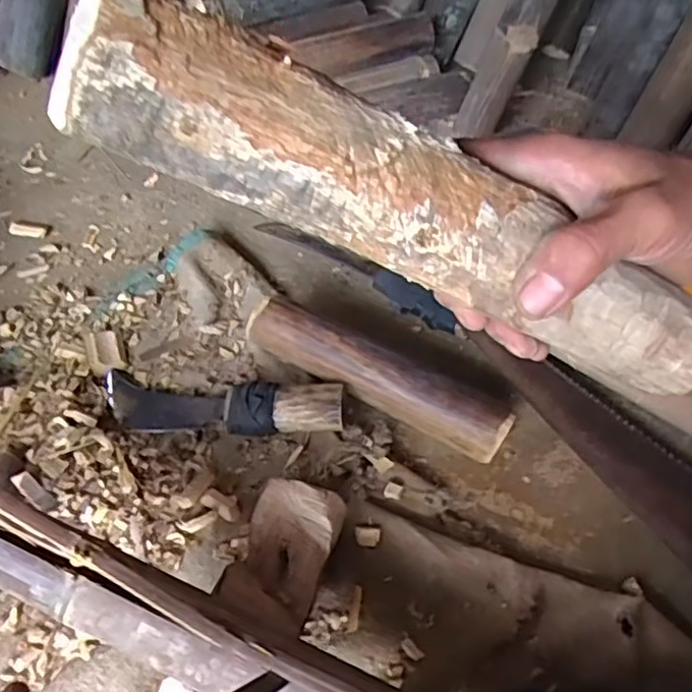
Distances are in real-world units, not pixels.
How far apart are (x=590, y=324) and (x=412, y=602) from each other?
32.0 centimetres

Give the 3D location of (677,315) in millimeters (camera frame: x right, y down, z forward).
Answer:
(156, -14, 312)

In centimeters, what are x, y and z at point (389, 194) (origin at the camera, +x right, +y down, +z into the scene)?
(1.7, -5.8, 25.3)

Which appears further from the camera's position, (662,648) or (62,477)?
(62,477)

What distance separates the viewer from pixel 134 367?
2.161 feet

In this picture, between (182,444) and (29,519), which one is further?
(182,444)

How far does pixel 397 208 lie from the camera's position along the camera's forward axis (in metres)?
0.256

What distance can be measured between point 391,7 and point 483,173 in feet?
3.138

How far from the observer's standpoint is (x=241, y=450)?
1.999ft

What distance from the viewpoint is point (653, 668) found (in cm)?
49.7

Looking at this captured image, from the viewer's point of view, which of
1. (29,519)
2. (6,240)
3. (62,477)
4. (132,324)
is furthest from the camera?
(6,240)

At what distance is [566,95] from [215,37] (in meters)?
0.879

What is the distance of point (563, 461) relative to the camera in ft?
2.055

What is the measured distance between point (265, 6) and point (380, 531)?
81.5cm

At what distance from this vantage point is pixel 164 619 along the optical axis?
41.5 centimetres

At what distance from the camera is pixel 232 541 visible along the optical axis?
1.808 feet

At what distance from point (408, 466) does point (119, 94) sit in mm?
461

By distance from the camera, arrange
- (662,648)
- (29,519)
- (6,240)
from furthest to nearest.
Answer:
1. (6,240)
2. (662,648)
3. (29,519)

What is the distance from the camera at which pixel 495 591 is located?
53.5cm

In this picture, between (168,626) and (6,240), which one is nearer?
(168,626)

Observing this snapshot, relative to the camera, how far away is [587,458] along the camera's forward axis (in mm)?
611

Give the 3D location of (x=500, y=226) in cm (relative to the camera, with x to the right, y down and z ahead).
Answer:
(6.3, -4.9, 26.9)

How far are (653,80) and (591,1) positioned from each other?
9.74 inches
